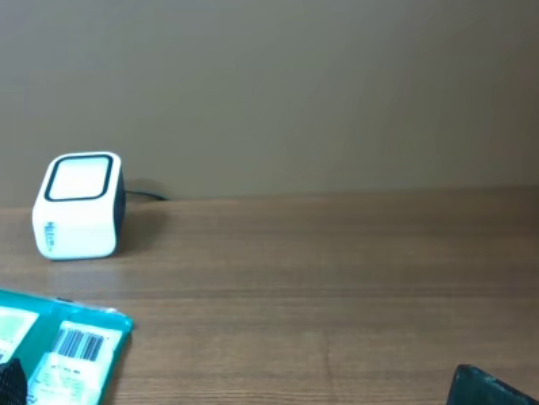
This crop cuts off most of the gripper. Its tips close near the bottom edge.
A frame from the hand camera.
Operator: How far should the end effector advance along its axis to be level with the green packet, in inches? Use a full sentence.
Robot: The fingertips would draw level with the green packet after a forward move of 8.0 inches.
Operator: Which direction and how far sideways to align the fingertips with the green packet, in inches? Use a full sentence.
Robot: The TCP must translate sideways to align with the green packet, by 5.3 inches to the left.
